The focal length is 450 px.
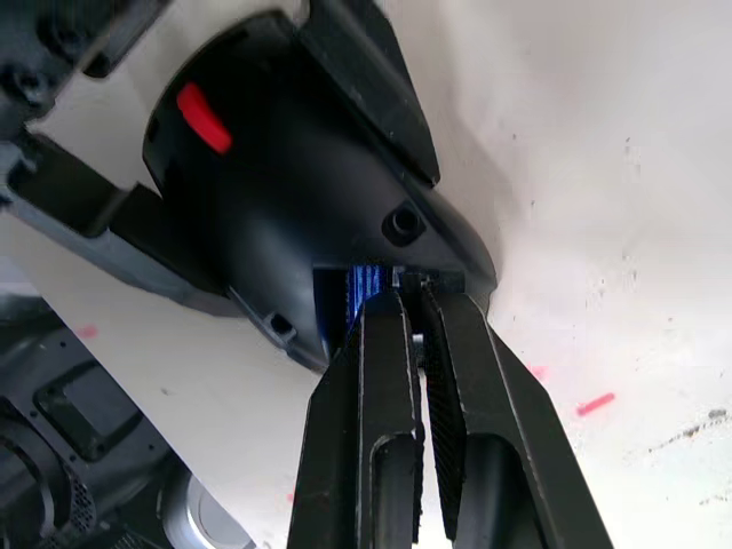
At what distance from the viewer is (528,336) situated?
0.133 metres

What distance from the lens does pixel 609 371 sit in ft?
0.434

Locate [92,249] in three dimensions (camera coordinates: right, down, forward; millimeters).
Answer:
(-62, -5, 100)

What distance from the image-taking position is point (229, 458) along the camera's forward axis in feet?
0.552

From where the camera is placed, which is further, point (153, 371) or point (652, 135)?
point (153, 371)

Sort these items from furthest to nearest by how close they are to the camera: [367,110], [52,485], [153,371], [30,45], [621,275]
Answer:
[52,485]
[153,371]
[621,275]
[367,110]
[30,45]

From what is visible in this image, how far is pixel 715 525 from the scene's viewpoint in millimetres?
142

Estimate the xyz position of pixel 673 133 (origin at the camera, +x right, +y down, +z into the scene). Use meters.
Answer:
(0.076, -0.035, 0.111)

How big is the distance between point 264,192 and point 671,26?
0.338ft

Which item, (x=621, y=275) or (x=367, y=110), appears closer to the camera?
(x=367, y=110)

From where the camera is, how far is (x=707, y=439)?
13.3 centimetres

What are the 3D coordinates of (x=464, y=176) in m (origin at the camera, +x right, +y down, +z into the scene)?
(0.026, -0.026, 0.122)

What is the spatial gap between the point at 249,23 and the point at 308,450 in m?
0.103

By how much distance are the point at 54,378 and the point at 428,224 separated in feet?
1.001

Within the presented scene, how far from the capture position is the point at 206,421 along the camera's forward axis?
16.5 cm

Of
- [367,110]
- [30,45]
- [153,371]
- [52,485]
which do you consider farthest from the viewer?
[52,485]

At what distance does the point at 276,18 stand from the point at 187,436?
144mm

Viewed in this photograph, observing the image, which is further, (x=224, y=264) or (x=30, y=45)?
(x=224, y=264)

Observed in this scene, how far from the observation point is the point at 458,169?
0.122m

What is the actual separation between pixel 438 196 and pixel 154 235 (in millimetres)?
71

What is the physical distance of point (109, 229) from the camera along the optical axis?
0.101 metres

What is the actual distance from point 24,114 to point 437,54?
91mm

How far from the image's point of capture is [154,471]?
0.323 meters
